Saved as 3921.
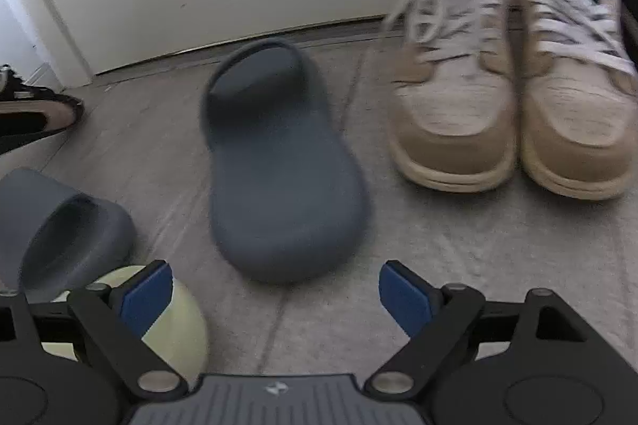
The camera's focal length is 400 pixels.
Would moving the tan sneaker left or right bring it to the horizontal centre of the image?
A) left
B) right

A)

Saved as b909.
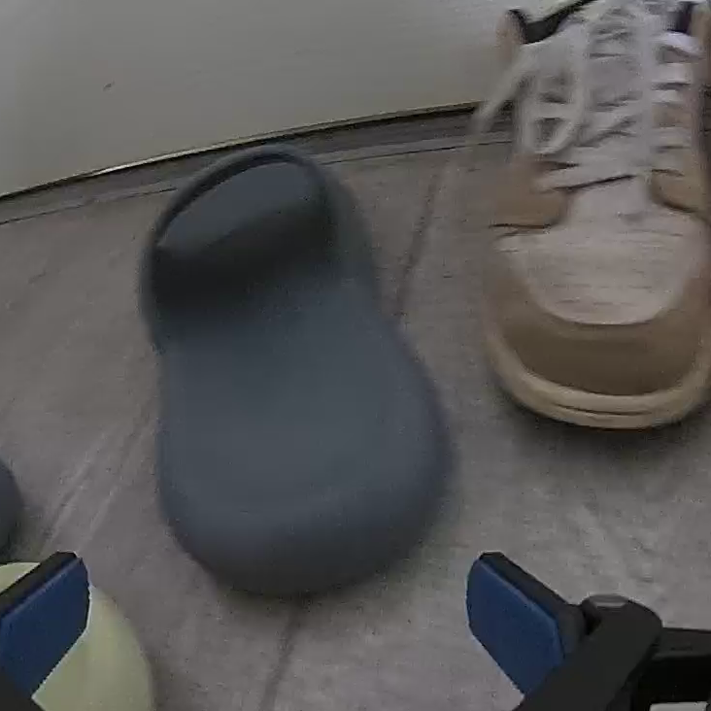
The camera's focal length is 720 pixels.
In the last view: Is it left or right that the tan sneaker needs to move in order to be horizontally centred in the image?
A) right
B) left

B)

